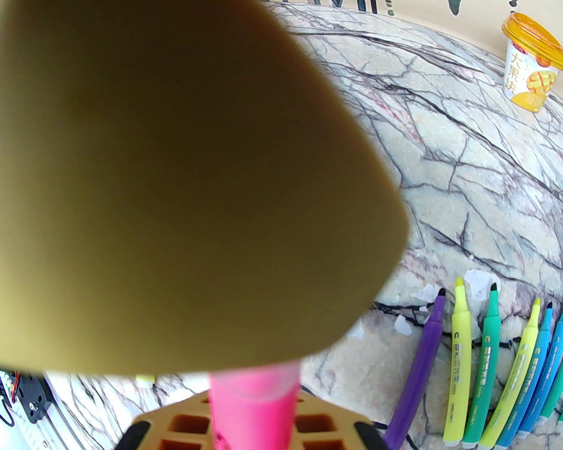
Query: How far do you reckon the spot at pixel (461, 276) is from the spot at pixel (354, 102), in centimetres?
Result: 20.1 centimetres
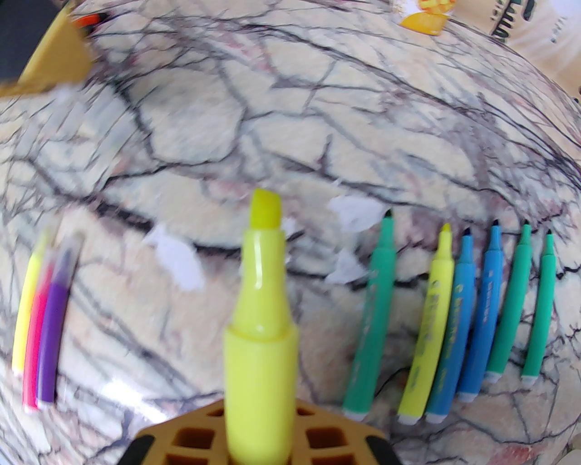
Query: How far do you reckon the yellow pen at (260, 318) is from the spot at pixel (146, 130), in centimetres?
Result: 21.1 centimetres
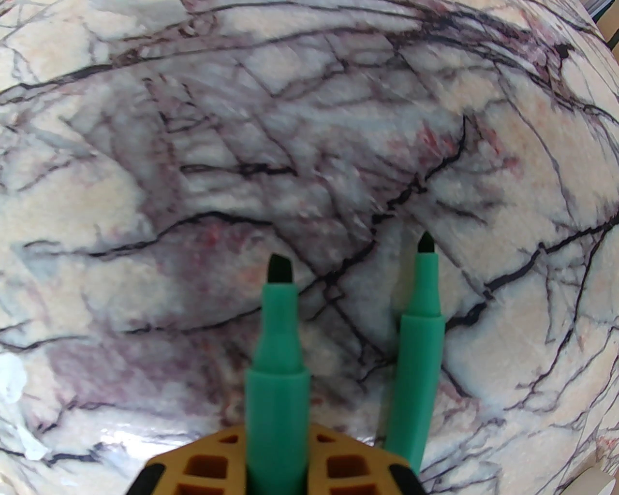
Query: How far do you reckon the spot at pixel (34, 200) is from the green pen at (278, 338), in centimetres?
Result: 11.2 centimetres
